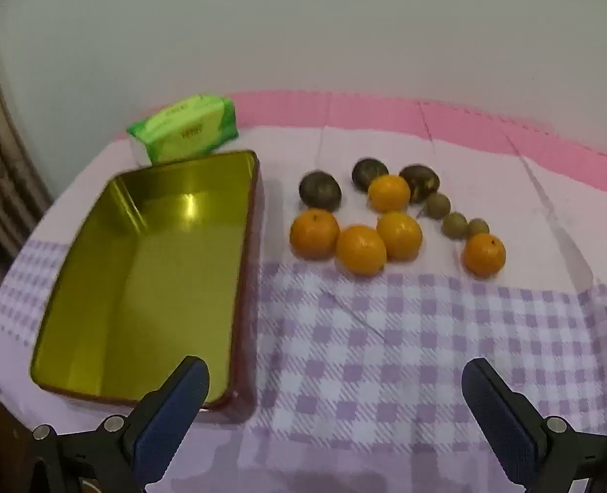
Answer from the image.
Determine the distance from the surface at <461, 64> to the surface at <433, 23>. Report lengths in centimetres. 9
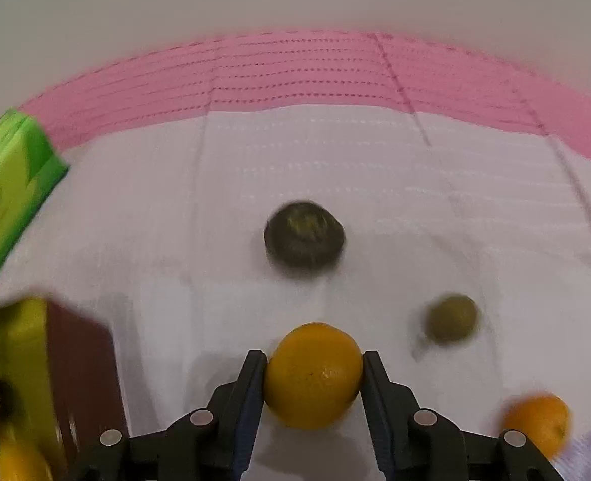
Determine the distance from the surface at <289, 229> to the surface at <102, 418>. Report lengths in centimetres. 12
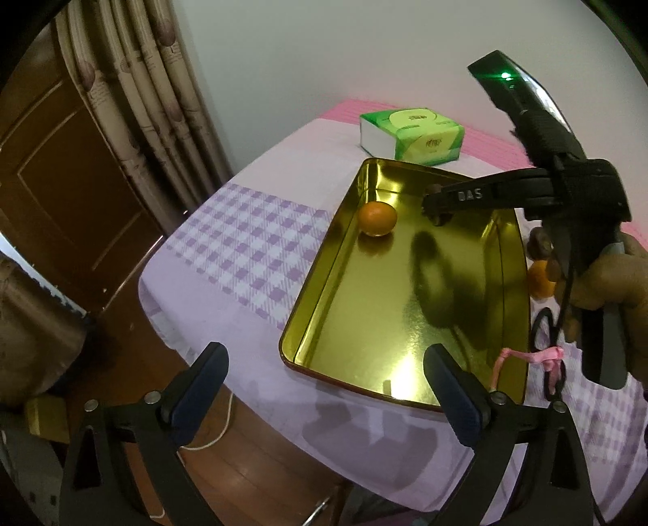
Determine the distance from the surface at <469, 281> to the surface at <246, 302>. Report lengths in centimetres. 22
